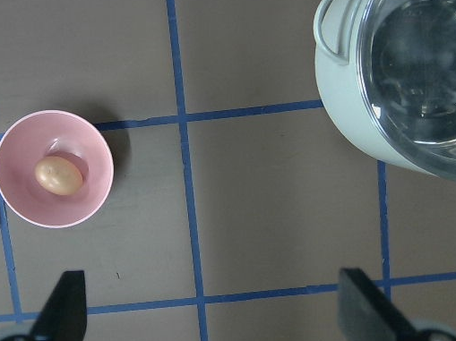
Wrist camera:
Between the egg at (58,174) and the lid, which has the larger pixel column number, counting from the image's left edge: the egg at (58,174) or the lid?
The lid
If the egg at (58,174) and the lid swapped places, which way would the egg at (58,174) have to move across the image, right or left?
Right
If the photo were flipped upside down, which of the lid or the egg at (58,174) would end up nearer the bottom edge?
The lid
